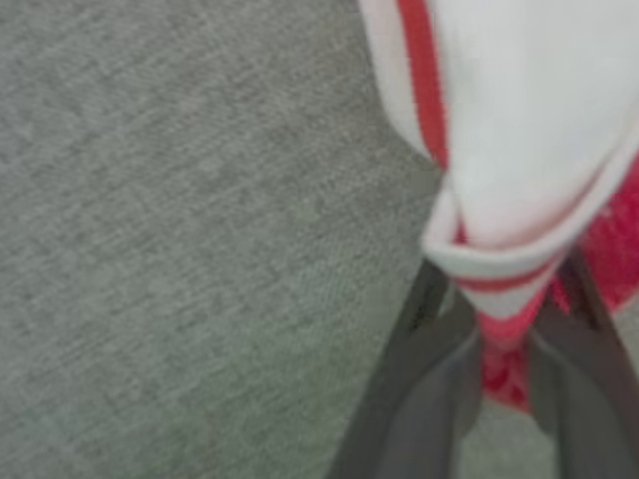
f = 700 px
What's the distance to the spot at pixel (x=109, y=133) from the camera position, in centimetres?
~11.5 centimetres

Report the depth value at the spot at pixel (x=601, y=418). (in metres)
~0.068 metres

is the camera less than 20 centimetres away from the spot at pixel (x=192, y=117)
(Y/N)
Y

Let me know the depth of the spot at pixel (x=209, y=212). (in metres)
~0.115 metres

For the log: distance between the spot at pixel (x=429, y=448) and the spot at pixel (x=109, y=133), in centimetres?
~7.3 centimetres

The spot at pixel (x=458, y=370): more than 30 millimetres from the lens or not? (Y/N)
Y

